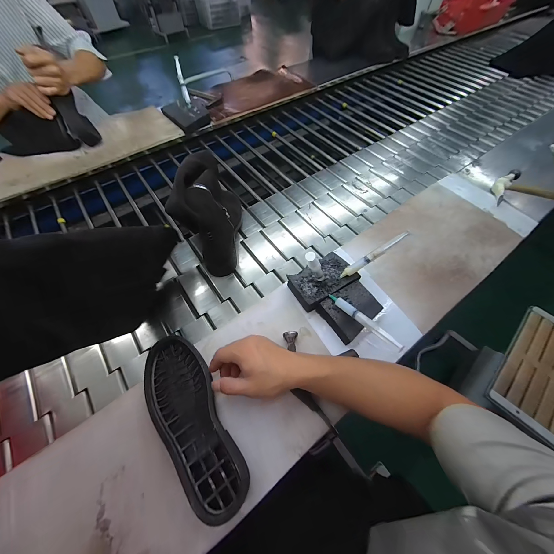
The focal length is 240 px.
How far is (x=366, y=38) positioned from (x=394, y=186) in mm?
996

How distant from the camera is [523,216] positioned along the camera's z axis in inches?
24.43

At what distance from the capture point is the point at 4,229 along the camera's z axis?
660 millimetres

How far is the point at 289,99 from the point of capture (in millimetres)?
1017

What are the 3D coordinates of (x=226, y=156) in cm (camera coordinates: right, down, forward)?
(-18.4, -43.9, 86.4)

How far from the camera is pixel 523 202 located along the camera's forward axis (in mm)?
676

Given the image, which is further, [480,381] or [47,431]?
[480,381]

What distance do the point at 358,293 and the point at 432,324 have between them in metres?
0.17

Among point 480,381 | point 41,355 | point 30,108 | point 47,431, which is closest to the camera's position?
point 41,355

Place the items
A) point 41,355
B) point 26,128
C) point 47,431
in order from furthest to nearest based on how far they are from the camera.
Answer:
point 26,128
point 47,431
point 41,355

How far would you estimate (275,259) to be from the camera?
610 millimetres

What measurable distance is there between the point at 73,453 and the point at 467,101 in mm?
1749

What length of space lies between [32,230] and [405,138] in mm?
1284

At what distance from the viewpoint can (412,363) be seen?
1.00m

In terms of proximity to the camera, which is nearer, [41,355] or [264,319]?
[41,355]

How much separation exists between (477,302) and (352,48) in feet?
4.60

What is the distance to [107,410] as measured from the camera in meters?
0.38

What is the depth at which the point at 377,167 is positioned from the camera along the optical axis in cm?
80.8

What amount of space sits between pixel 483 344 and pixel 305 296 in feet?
3.38

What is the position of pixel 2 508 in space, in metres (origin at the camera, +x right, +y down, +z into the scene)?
(-0.377, 0.319, 0.328)

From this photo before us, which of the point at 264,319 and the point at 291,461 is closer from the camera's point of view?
the point at 291,461

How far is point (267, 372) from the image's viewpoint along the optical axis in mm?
336

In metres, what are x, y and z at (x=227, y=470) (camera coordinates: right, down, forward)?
(-0.069, 0.272, 0.334)
